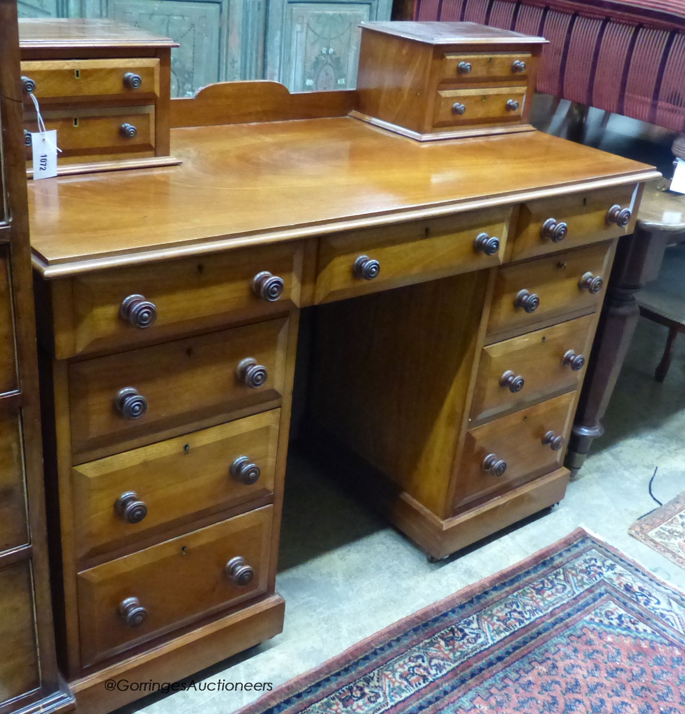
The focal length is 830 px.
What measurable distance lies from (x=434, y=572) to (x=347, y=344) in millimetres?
568

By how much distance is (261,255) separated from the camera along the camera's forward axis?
1.21 metres

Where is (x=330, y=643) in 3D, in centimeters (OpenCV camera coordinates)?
(-2, 57, 164)

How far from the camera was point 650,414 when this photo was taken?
8.61ft

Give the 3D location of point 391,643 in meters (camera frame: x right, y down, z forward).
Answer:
(0.10, 0.57, 1.66)

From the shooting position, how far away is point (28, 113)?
1265 mm

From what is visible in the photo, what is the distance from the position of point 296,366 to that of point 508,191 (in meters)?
0.82

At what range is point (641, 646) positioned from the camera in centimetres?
172

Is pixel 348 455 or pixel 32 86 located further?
pixel 348 455

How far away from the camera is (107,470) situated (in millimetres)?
1219

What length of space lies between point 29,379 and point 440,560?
1145mm

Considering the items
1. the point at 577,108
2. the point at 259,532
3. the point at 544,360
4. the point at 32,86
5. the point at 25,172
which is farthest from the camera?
the point at 577,108

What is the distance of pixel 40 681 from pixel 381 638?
0.67 metres

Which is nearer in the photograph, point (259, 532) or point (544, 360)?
point (259, 532)

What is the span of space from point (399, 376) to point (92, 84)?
35.7 inches

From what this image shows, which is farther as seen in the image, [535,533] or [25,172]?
[535,533]

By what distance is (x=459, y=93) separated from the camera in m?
1.78

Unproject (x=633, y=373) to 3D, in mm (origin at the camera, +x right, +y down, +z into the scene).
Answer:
(1016, 58, 2879)

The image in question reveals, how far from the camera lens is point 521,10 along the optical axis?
7.54ft

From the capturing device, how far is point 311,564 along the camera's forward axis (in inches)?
72.8

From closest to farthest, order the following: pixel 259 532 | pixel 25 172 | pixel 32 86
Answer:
pixel 25 172
pixel 32 86
pixel 259 532

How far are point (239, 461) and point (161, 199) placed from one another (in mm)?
443

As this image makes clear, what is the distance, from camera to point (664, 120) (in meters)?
2.06
